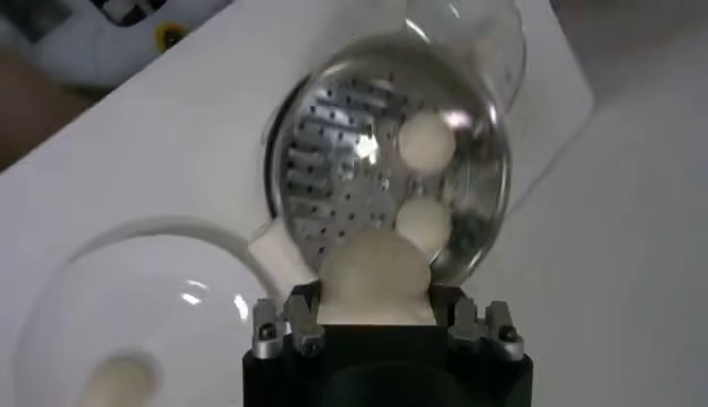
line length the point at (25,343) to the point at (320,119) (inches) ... 17.7
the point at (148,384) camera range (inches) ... 19.8
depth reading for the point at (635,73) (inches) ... 33.7
